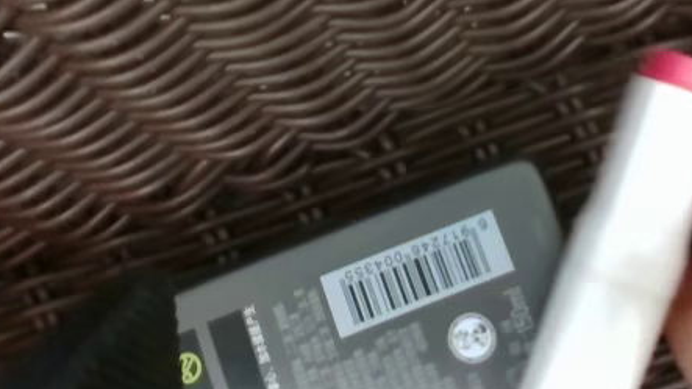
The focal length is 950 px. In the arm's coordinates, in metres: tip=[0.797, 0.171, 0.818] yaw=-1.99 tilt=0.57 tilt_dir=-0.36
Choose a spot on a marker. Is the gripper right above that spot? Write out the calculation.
Marker: at (617, 263)
Going straight down, the gripper lands at: (442, 276)
Gap right in the image ≈ 0.028 m
Gap up in the image ≈ 0.003 m
Image right, in the arm's axes = (cos(yaw), sin(yaw)) = (cos(-1.99), sin(-1.99)) = (-0.407, -0.913)
Image up, in the arm's axes = (-sin(yaw), cos(yaw)) = (0.913, -0.407)
Move = gap right × image right + gap up × image up = 0.028 × (-0.407, -0.913) + 0.003 × (0.913, -0.407) = (-0.009, -0.027) m
New position = tip + move = (0.797, 0.171) + (-0.009, -0.027) = (0.788, 0.144) m
Length of the move = √((-0.009)² + (-0.027)²) = 0.028 m
Lined up (within 0.02 m)? 0.028 ≥ 0.02, so no
